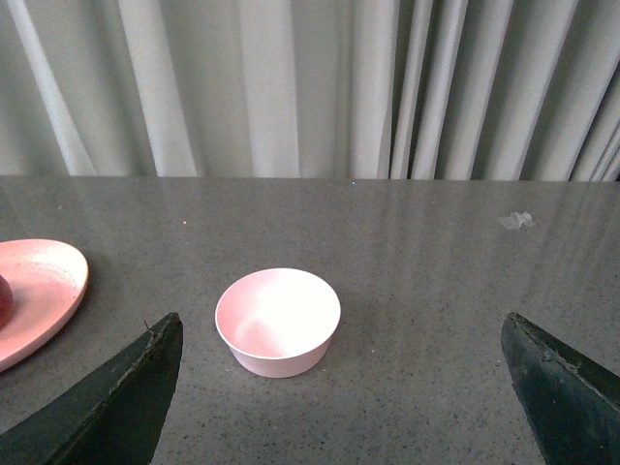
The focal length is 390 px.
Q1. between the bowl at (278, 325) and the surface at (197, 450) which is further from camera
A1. bowl at (278, 325)

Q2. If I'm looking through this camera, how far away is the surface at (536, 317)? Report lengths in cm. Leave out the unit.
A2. 41.8

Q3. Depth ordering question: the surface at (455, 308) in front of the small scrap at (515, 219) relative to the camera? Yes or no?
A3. yes

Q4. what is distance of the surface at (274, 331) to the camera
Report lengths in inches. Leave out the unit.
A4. 15.8

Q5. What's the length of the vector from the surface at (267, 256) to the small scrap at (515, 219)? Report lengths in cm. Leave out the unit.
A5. 38.9

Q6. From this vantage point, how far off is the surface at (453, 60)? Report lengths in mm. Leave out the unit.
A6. 575

